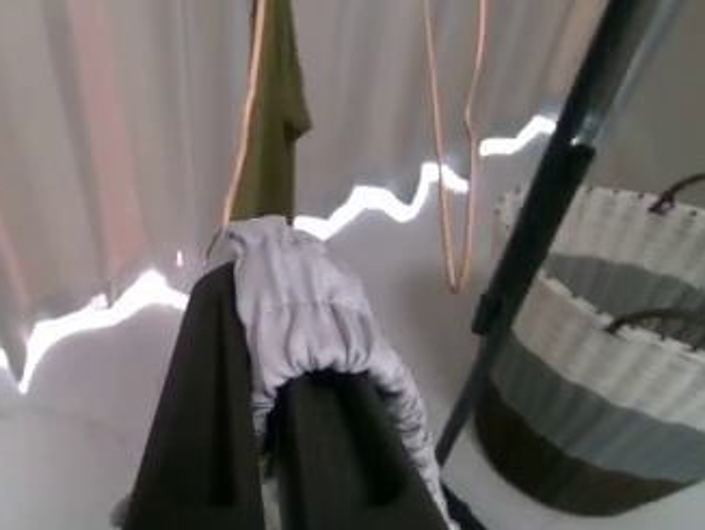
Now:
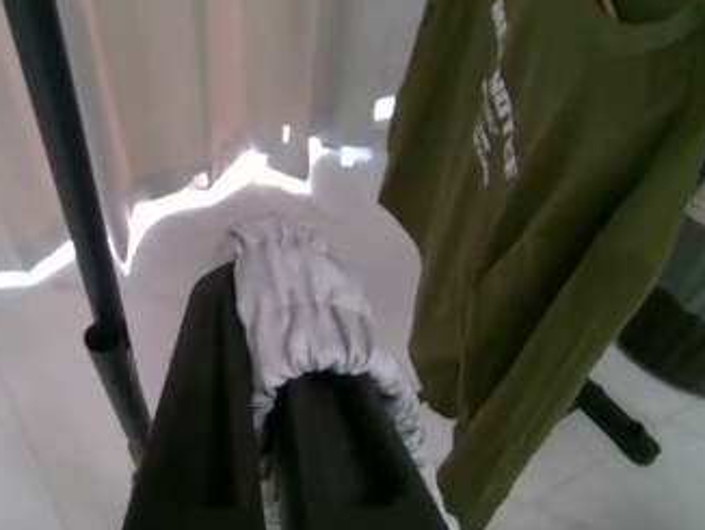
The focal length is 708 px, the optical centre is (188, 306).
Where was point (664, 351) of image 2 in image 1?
[524, 469]
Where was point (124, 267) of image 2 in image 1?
[20, 386]
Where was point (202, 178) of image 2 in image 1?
[101, 299]
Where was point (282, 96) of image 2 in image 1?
[172, 219]
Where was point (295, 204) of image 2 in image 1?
hidden
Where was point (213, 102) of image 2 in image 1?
[105, 226]
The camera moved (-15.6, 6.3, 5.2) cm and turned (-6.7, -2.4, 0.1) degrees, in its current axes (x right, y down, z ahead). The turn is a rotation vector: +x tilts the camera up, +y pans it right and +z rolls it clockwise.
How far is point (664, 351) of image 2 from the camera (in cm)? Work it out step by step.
Match in image 1: (524, 469)
Lens distortion: small
Corrected for the turn = (524, 469) rotated by (6.7, 2.4, -0.1) degrees = (554, 386)
Parallax in x = 554 - 664 = -110 px
Pixels from centre = 554 - 188 = 366 px
Depth = (focal length × move right - pixels from centre × move ahead) / parallax = (708 × (-15.6) - 366 × 5.2) / (-110) = (-11044.8 - 1903.2) / (-110) = -12948 / (-110) = 117.7 cm
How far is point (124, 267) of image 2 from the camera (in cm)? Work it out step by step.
Match in image 1: (20, 386)
Lens distortion: small
Corrected for the turn = (20, 386) rotated by (6.7, 2.4, -0.1) degrees = (52, 303)
Parallax in x = 52 - 124 = -72 px
Pixels from centre = 52 - 188 = -136 px
Depth = (focal length × move right - pixels from centre × move ahead) / parallax = (708 × (-15.6) - (-136) × 5.2) / (-72) = (-11044.8 - (-707.2)) / (-72) = -10337.6 / (-72) = 143.6 cm
